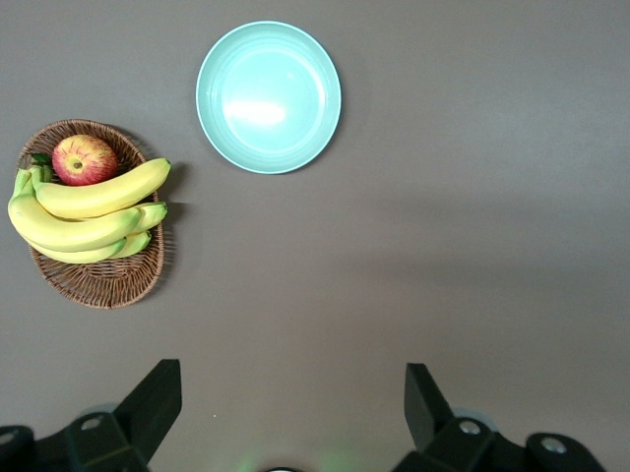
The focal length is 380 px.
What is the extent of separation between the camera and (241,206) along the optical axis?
1.887ft

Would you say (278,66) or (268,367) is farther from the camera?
(268,367)

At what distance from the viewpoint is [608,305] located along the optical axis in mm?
602

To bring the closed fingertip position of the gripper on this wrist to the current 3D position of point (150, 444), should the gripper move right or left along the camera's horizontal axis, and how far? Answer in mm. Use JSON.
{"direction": "left", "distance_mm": 45}

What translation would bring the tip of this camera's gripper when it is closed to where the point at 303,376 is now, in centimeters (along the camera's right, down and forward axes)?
(-1.4, 16.6, 47.5)

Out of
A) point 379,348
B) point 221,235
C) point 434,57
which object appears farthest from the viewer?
point 379,348

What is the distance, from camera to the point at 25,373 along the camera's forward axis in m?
0.649

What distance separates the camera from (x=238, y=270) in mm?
599

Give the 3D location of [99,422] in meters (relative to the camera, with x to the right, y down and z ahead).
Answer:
(-0.060, 0.050, 0.105)

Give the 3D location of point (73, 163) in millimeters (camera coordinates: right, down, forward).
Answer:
(-318, -100, 492)

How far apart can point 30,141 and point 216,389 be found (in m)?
0.469

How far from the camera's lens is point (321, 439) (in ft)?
2.188

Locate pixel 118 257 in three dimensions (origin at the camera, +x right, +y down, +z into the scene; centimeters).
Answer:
(-28.3, 2.4, 53.9)

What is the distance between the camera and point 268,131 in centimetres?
54.4

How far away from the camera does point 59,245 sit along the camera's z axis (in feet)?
1.567

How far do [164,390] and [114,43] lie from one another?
0.558 m

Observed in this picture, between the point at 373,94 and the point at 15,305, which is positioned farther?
the point at 15,305

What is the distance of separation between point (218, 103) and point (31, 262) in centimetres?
39.6

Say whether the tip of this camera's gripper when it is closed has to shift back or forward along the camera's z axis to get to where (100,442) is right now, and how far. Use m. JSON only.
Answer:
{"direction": "back", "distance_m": 0.069}

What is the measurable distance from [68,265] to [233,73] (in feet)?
1.263

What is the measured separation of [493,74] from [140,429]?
58.4 centimetres

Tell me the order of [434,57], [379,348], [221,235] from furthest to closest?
[379,348] → [221,235] → [434,57]

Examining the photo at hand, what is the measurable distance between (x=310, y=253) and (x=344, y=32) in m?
0.315

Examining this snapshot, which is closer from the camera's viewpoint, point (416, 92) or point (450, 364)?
point (416, 92)

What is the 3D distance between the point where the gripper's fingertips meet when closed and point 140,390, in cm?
6.4

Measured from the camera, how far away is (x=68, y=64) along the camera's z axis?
1.748 feet

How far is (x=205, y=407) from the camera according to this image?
0.658 meters
